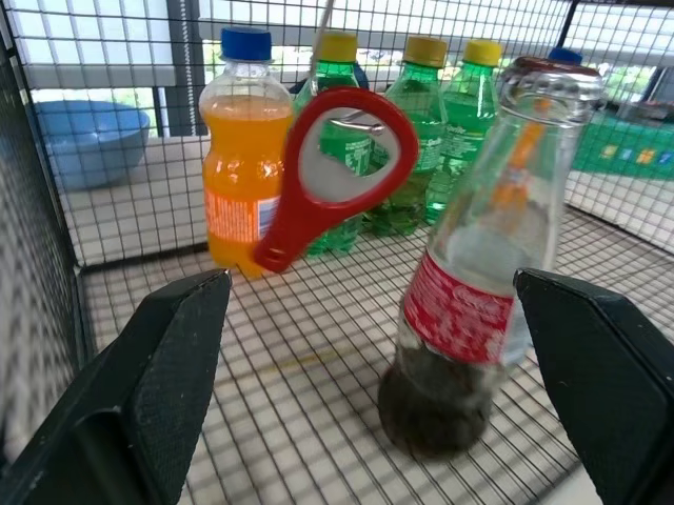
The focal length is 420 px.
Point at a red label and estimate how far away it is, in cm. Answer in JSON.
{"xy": [459, 311], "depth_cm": 15.4}
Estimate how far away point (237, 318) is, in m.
0.271
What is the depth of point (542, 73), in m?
0.124
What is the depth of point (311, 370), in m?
0.242
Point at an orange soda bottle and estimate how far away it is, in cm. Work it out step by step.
Position in the image: (241, 157)
Edge pixels: (241, 27), (254, 276)
Apparent size = √((254 − 241)² + (276 − 27)²) = 249 px
True size ≈ 16.2 cm
Depth = focal length × true size ÷ apparent size = 420 × 16.2 ÷ 249 = 27.3 cm
